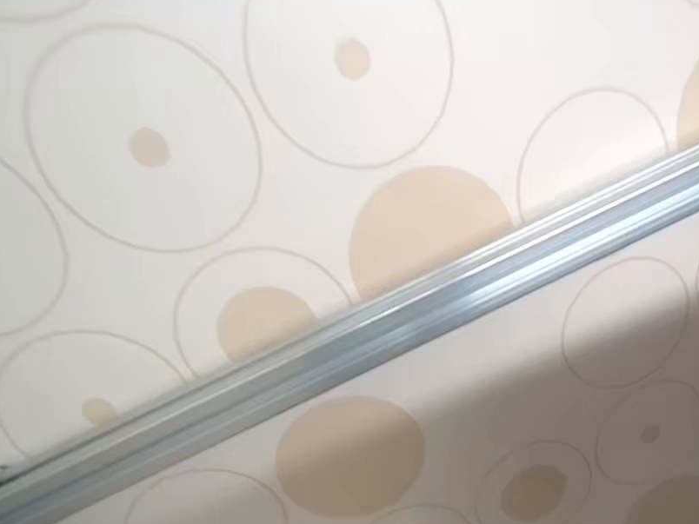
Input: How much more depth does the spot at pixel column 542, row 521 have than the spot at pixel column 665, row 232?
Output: ~9.0 centimetres
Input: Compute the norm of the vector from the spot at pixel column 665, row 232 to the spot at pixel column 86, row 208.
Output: ~34.1 centimetres
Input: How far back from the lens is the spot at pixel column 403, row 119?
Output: ~34.1 centimetres
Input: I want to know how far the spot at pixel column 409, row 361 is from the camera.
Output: ~39.9 centimetres
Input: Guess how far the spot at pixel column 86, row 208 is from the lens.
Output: ~35.9 centimetres
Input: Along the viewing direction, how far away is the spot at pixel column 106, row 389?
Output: ~39.6 centimetres
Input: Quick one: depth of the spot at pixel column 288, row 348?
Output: ~37.8 centimetres
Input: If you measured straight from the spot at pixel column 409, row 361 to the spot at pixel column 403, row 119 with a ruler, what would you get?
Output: ~14.8 centimetres
